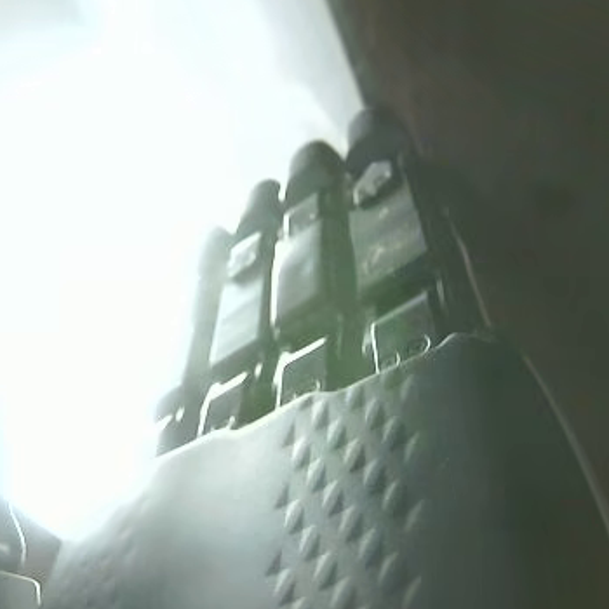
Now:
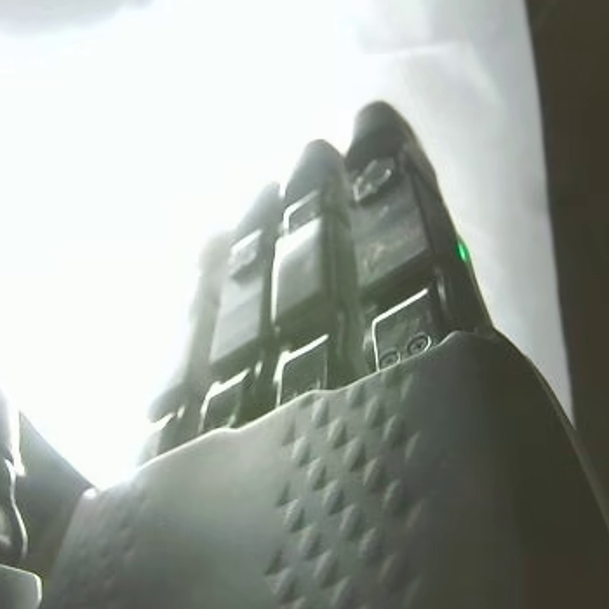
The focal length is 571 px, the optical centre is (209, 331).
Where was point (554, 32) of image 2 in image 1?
[369, 67]
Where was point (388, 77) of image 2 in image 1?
[246, 115]
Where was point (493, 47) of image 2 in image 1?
[324, 84]
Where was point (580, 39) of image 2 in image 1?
[391, 71]
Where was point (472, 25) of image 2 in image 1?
[304, 67]
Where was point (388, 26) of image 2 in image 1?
[238, 73]
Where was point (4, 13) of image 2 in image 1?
out of view
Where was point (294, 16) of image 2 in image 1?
[160, 69]
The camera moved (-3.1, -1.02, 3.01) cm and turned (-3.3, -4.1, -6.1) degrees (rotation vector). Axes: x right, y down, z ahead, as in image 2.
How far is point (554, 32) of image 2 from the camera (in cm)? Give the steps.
Same point in image 1: (369, 67)
Lens distortion: small
With the camera's turn undone = (369, 67) rotated by (3.3, 4.1, 6.1) degrees = (450, 41)
Parallax in x = 450 - 554 = -104 px
Pixels from centre = 450 - 209 = 241 px
Depth = (focal length * move right - pixels from centre * move ahead) / parallax = (571 * (-3.1) - 241 * 3.01) / (-104) = (-1770.1 - 725.41) / (-104) = -2495.51 / (-104) = 24.0 cm
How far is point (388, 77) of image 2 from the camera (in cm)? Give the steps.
Same point in image 1: (246, 115)
Lens distortion: small
With the camera's turn undone = (246, 115) rotated by (3.3, 4.1, 6.1) degrees = (314, 82)
Parallax in x = 314 - 388 = -74 px
Pixels from centre = 314 - 209 = 105 px
Depth = (focal length * move right - pixels from centre * move ahead) / parallax = (571 * (-3.1) - 105 * 3.01) / (-74) = (-1770.1 - 316.05) / (-74) = -2086.15 / (-74) = 28.2 cm
